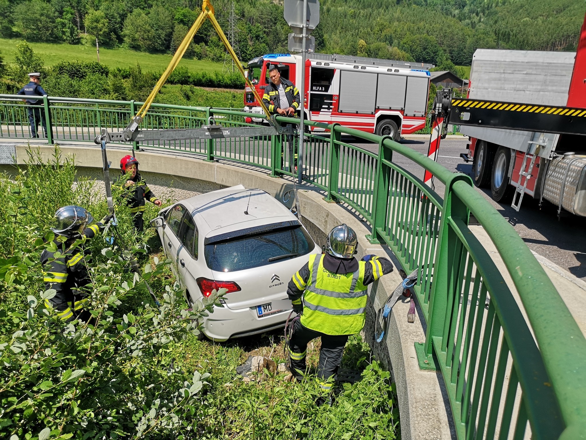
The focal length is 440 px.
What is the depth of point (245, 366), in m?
4.965
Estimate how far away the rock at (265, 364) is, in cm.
468.0
